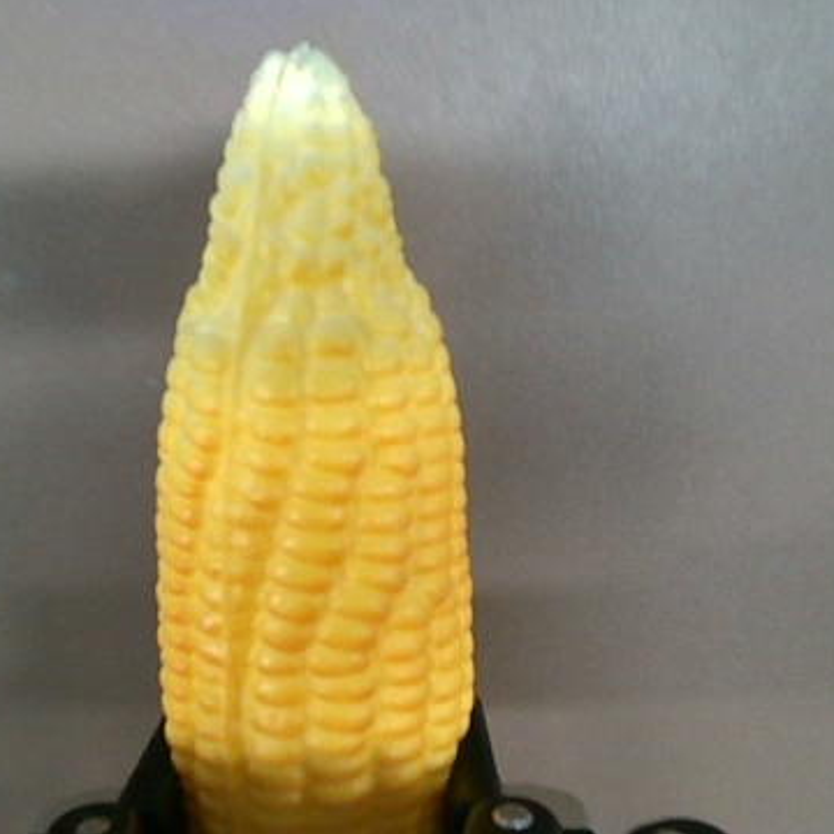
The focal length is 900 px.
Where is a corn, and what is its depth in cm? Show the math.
Pixel: (316, 582)
Edges: (159, 506), (465, 502)
Apparent size = sqrt((465 - 159)^2 + (506 - 502)^2) = 306 px
Physical size ≈ 4.1 cm
Distance from the camera = focal length * physical size / apparent size = 900 * 4.1 / 306 = 12.1 cm
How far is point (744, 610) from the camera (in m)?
0.189
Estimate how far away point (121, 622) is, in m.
0.194
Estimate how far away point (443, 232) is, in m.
0.170
